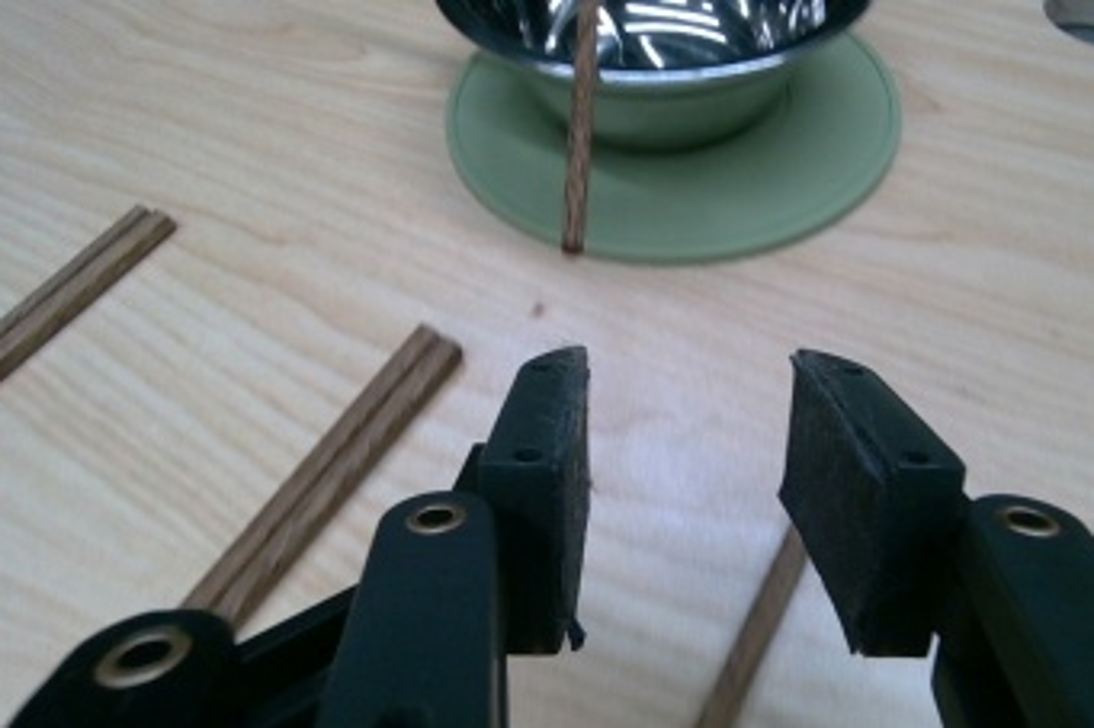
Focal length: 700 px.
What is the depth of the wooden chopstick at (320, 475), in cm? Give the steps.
Physical span: about 1.3 cm
Opposite edges: (304, 462), (344, 495)
Span in pixels = sqrt((344 - 304)^2 + (495 - 462)^2) = 52 px
Depth = focal length * physical span / span in pixels = 700 * 1.3 / 52 = 17.5 cm
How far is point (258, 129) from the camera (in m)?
0.255
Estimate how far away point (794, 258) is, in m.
0.210
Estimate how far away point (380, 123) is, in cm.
25.5
